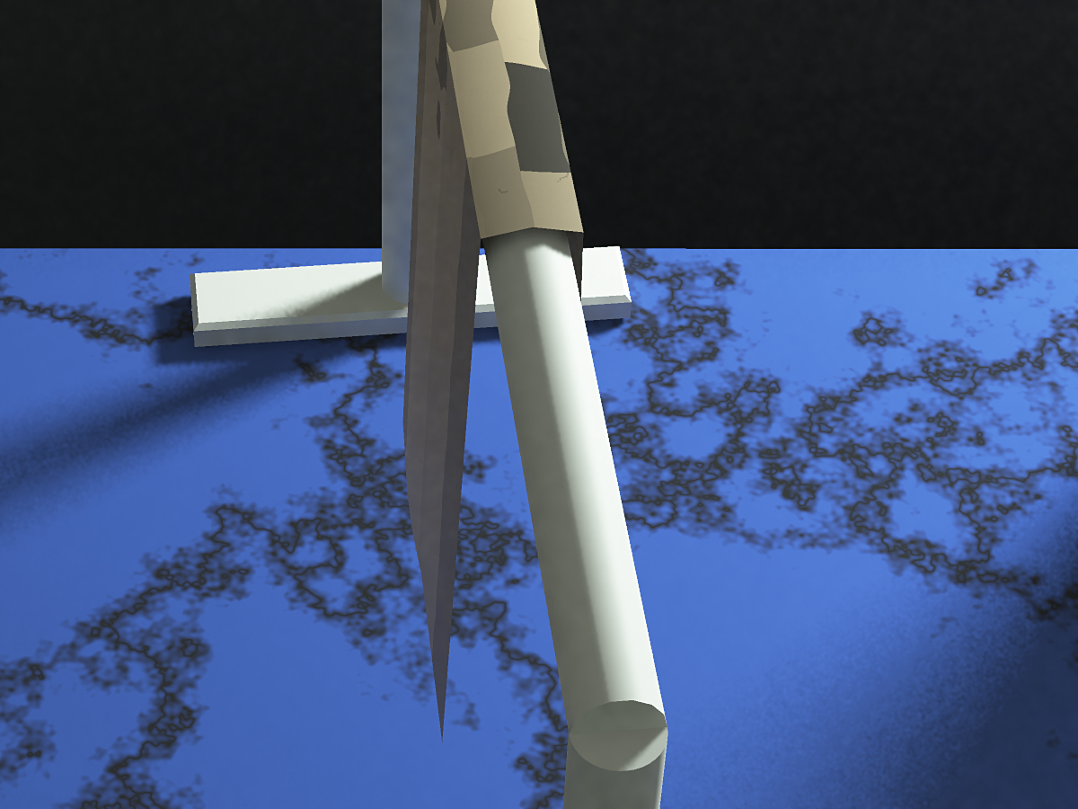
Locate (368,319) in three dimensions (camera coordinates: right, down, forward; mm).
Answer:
(-62, -31, 1083)

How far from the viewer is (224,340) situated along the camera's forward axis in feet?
3.546

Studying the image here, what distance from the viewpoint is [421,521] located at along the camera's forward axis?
0.886m

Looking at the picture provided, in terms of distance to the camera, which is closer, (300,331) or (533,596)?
(533,596)

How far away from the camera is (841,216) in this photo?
134.8 centimetres

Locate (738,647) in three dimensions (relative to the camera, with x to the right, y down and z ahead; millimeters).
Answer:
(67, 81, 996)

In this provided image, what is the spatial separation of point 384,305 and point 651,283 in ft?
0.340

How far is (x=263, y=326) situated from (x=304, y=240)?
272 mm

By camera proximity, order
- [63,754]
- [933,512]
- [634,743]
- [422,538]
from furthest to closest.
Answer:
[933,512] > [63,754] > [422,538] > [634,743]

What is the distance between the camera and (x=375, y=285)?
109.3 cm

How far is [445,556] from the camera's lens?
0.823 m

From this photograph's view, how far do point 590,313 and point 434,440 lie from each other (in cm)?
26.7

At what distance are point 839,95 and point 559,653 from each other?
2.292ft

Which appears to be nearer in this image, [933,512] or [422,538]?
[422,538]

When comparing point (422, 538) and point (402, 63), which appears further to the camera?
point (402, 63)

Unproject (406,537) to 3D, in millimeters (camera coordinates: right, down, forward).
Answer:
(-46, 46, 1024)

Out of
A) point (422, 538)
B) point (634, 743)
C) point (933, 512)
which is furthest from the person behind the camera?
point (933, 512)

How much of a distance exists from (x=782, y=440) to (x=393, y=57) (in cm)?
19.6

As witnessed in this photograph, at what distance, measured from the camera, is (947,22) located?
126.9cm

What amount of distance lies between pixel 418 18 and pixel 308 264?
0.503ft

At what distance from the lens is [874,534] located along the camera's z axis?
103.3 centimetres

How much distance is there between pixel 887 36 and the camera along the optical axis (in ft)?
4.179

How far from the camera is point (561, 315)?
0.697m
